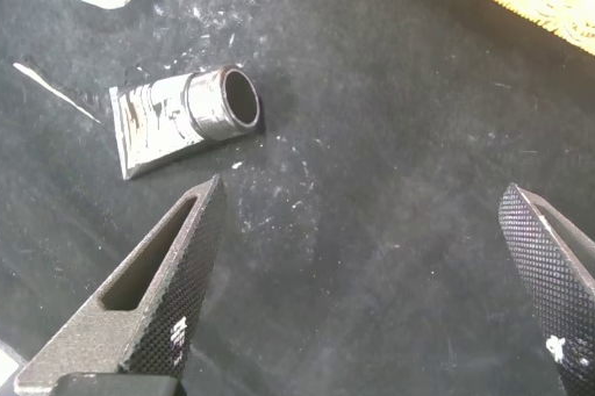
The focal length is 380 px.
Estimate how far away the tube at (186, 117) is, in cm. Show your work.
Actual size ≈ 5.0 cm
Edges: (179, 76), (192, 149)
Apparent size = sqrt((192 - 179)^2 + (149 - 76)^2) = 74 px
Depth = focal length * actual size / apparent size = 380 * 5.0 / 74 = 25.7 cm
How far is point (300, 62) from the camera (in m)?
0.279
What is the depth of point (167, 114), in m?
0.263
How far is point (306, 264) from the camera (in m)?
0.283
